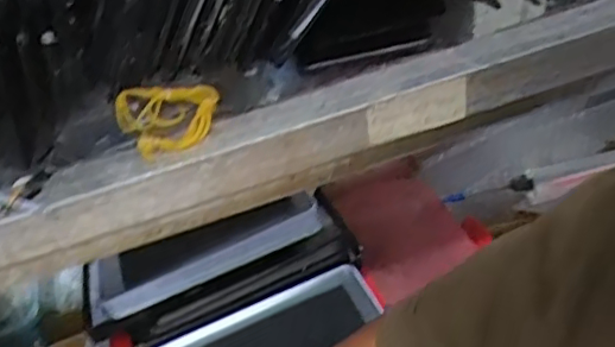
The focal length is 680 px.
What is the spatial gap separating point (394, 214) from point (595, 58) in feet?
0.995

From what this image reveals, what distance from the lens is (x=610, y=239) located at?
245 mm

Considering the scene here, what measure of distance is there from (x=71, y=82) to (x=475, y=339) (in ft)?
0.746

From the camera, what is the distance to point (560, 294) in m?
0.254

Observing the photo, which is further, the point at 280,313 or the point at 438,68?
the point at 280,313

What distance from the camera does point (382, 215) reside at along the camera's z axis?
614 millimetres

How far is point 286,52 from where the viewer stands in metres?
0.342

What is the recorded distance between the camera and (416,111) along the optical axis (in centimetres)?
31.9

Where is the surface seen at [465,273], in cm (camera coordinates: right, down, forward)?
(6.8, 4.3, 29.2)

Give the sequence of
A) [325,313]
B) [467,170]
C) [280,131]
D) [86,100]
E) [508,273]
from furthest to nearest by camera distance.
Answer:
1. [467,170]
2. [325,313]
3. [86,100]
4. [280,131]
5. [508,273]

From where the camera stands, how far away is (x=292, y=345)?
51.3 cm

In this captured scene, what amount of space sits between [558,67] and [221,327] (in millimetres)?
321

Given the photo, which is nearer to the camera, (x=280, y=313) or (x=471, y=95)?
(x=471, y=95)

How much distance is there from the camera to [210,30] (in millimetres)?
343

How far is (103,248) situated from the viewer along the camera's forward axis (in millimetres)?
322

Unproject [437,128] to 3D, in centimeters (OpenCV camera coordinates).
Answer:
(6.3, -2.2, 33.2)

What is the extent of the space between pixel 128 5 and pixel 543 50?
197mm

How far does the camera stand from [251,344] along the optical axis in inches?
20.28

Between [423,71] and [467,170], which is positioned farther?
[467,170]

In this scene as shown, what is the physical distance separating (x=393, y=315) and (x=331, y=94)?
107 mm

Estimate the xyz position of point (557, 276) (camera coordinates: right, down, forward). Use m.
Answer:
(0.094, 0.039, 0.259)

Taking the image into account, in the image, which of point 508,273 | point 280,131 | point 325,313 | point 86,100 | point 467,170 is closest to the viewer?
point 508,273

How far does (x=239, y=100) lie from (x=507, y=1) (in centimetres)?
14.5
